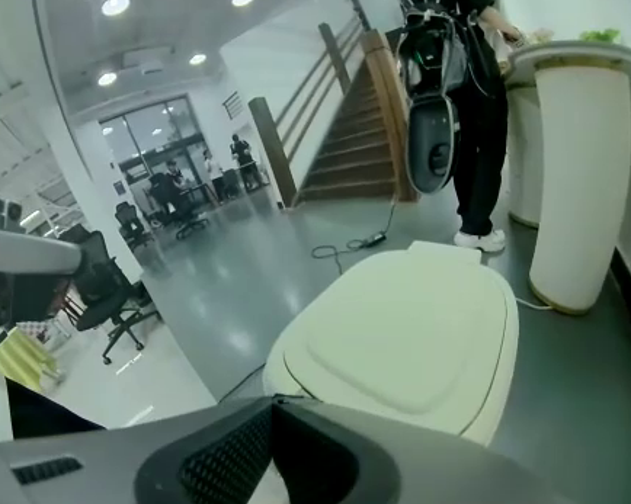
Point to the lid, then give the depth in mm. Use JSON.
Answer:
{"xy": [403, 334], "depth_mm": 190}

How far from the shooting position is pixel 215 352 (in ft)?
2.587

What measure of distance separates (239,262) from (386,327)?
156.8 cm

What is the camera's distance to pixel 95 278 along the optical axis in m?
1.337

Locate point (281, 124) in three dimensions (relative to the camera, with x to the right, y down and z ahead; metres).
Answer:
(-0.375, -1.607, 2.583)

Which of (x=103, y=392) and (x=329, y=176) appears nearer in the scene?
(x=103, y=392)

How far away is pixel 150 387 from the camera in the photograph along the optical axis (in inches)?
41.82

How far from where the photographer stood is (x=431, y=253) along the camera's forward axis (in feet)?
1.006

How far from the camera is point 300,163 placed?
9.274ft

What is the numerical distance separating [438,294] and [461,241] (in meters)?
0.998

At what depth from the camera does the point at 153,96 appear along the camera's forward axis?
17.448 ft

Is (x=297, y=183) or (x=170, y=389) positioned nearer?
(x=170, y=389)

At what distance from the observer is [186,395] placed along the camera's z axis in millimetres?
990

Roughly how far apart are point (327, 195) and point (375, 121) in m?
1.184

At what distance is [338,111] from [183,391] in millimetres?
4040

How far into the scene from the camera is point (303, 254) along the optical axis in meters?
1.435

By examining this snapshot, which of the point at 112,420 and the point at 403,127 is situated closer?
the point at 112,420

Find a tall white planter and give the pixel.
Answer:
(577, 169)

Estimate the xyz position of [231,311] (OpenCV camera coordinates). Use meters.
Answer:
(-0.430, 0.305, 1.045)
